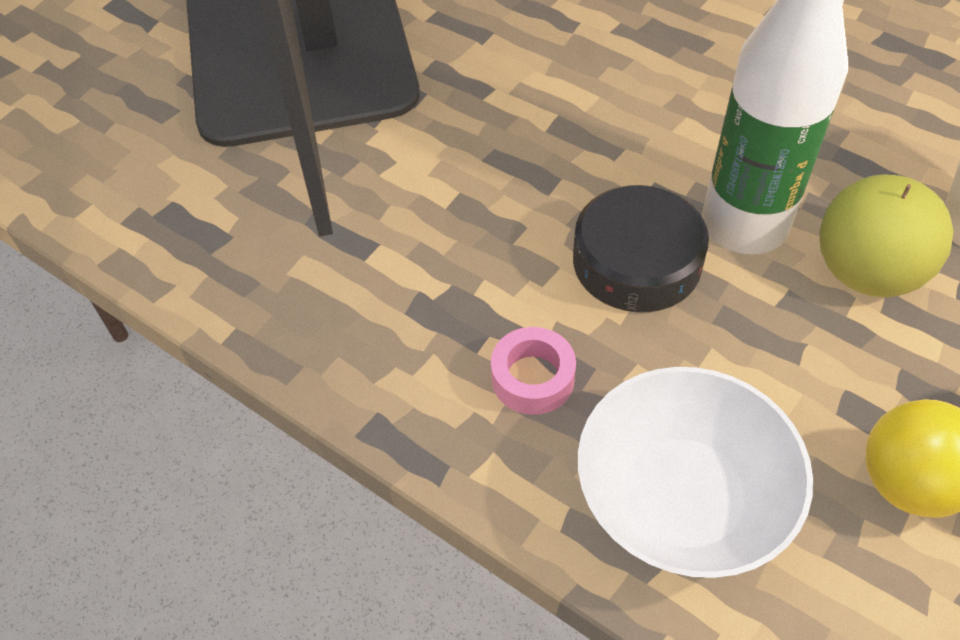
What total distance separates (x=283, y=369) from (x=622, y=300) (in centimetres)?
21.7

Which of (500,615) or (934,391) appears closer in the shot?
(934,391)

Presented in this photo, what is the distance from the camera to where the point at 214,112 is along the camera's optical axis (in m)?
0.724

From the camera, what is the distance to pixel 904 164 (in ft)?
2.253

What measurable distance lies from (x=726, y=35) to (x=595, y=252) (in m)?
0.280

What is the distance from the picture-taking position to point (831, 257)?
1.965 feet

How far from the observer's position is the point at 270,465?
160.2cm

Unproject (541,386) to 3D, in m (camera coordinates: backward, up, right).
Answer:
(-0.568, -0.039, 0.036)

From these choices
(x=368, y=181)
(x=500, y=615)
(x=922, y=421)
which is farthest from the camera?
(x=500, y=615)

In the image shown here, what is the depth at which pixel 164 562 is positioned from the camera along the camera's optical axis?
1511mm

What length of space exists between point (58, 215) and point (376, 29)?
0.283 m

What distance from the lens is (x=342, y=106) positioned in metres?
0.724

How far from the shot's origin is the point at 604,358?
1.970ft

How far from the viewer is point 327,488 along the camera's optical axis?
1.575 metres

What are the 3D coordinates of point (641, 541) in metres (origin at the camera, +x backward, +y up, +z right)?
(-0.518, -0.119, 0.087)

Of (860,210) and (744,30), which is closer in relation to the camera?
(860,210)

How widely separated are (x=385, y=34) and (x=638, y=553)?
473 mm
